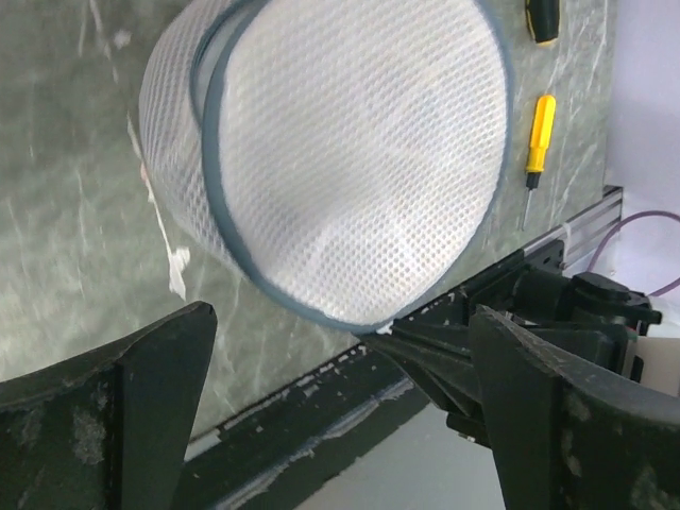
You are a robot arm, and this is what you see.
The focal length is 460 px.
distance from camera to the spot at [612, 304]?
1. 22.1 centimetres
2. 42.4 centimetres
2
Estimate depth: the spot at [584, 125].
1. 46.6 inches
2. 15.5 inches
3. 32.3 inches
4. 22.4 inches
4
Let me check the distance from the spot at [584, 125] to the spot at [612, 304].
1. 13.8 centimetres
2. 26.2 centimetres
2
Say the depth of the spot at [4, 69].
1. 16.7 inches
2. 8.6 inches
2
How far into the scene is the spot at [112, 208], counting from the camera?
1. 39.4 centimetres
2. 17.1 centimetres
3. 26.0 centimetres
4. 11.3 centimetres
3
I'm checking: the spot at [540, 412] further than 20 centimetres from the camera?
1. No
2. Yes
1
